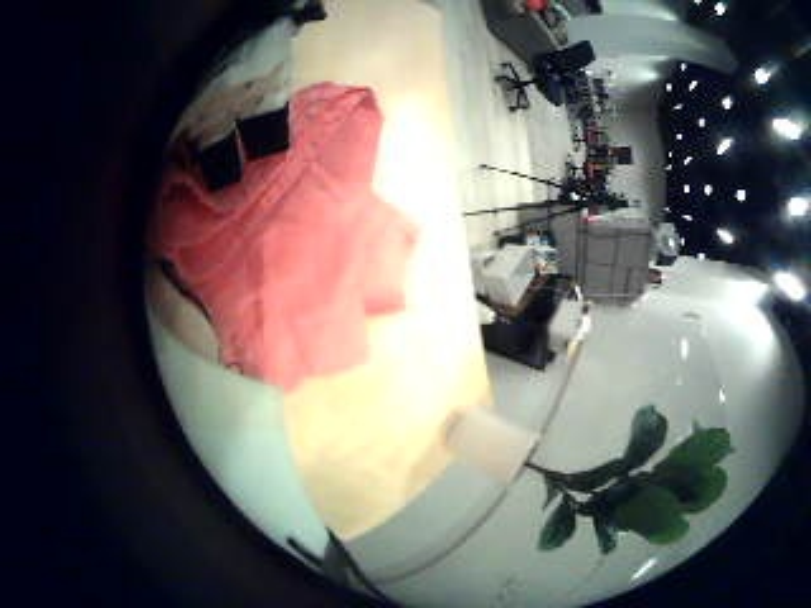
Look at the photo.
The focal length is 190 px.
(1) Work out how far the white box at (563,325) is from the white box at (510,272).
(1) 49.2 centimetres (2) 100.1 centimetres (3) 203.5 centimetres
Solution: 1
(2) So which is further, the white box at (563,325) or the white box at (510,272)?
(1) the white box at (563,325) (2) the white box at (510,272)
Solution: 2
